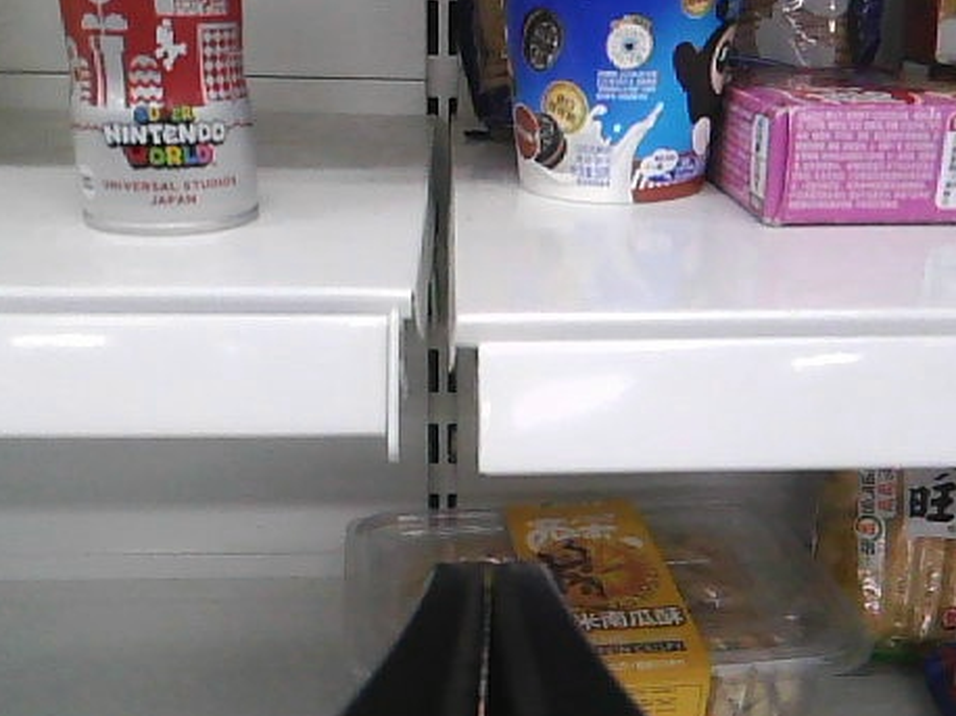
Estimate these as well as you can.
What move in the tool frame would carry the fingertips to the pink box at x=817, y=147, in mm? 98 right, then 26 up, then 206 forward
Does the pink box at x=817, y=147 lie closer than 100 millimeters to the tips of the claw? Nope.
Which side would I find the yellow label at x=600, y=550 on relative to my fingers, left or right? right
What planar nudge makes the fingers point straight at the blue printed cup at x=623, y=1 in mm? 44 right, then 66 up
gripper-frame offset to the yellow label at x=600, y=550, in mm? 60 right, then 201 down, then 362 forward
